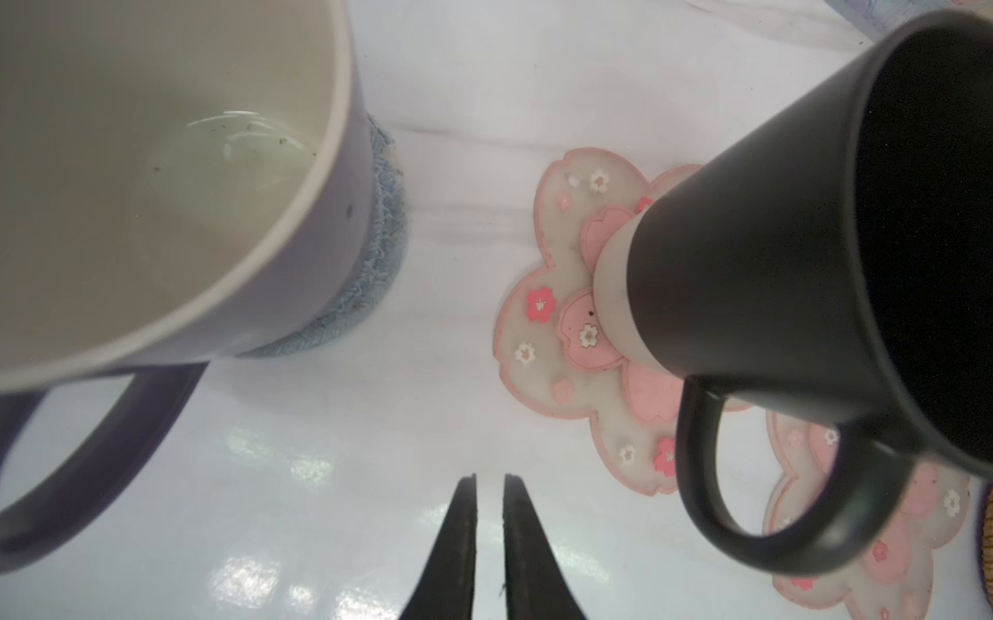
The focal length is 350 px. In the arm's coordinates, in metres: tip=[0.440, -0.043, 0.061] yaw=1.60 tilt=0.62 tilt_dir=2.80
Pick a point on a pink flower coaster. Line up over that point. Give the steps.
Pink flower coaster: at (884, 584)
Where the gripper would land: (462, 448)
Offset right in the image ≈ 0.228 m
Offset up in the image ≈ -0.082 m
Image right, in the arm's axes = (cos(yaw), sin(yaw)) = (cos(1.60), sin(1.60)) = (-0.029, 1.000)
Image up, in the arm's axes = (-sin(yaw), cos(yaw)) = (-1.000, -0.029)
Move = offset right · image right + offset up · image up = 0.228 · (-0.029, 1.000) + (-0.082) · (-1.000, -0.029) = (0.075, 0.230) m
Target = tip + move = (0.440, -0.043) + (0.075, 0.230) = (0.515, 0.187) m
Distance to move = √(0.075² + 0.230²) = 0.242 m
Lined up before moving (within 0.02 m)? 0.242 ≥ 0.02, so no
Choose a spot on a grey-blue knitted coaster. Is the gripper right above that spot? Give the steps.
Grey-blue knitted coaster: at (388, 237)
Where the gripper would land: (462, 448)
Offset right in the image ≈ -0.032 m
Offset up in the image ≈ 0.080 m
Image right, in the arm's axes = (cos(yaw), sin(yaw)) = (cos(1.60), sin(1.60)) = (-0.029, 1.000)
Image up, in the arm's axes = (-sin(yaw), cos(yaw)) = (-1.000, -0.029)
Move = offset right · image right + offset up · image up = -0.032 · (-0.029, 1.000) + 0.080 · (-1.000, -0.029) = (-0.079, -0.034) m
Target = tip + move = (0.440, -0.043) + (-0.079, -0.034) = (0.361, -0.077) m
Distance to move = √((-0.079)² + (-0.034)²) = 0.086 m
Lined up (within 0.02 m)? 0.086 ≥ 0.02, so no
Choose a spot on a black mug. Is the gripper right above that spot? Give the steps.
Black mug: at (808, 269)
Where the gripper would land: (462, 448)
Offset right in the image ≈ 0.048 m
Offset up in the image ≈ 0.053 m
Image right, in the arm's axes = (cos(yaw), sin(yaw)) = (cos(1.60), sin(1.60)) = (-0.029, 1.000)
Image up, in the arm's axes = (-sin(yaw), cos(yaw)) = (-1.000, -0.029)
Move = offset right · image right + offset up · image up = 0.048 · (-0.029, 1.000) + 0.053 · (-1.000, -0.029) = (-0.054, 0.046) m
Target = tip + move = (0.440, -0.043) + (-0.054, 0.046) = (0.386, 0.003) m
Distance to move = √((-0.054)² + 0.046²) = 0.071 m
Lined up (within 0.02 m)? 0.071 ≥ 0.02, so no
